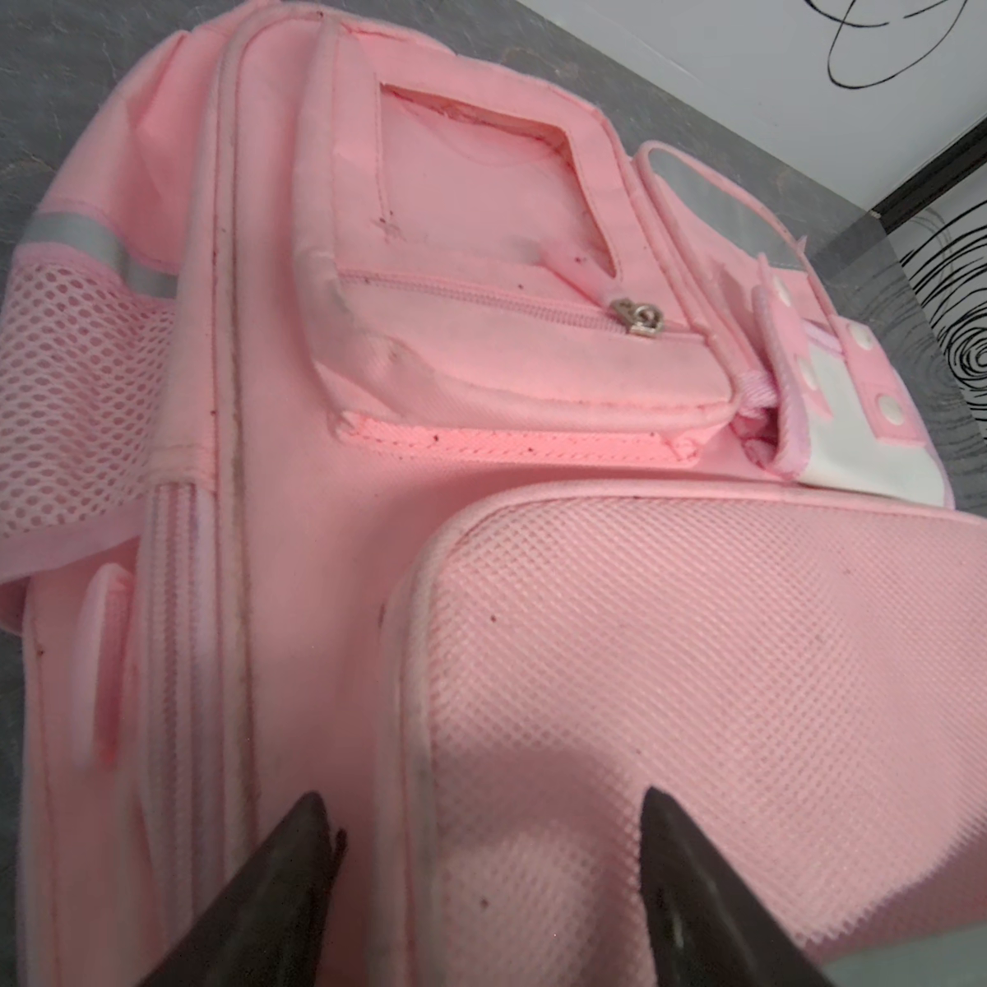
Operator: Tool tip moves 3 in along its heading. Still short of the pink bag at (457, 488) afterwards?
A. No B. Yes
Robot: A
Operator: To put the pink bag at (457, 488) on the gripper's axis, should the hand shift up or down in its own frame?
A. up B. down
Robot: A
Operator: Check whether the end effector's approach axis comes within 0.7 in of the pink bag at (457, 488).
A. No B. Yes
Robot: A
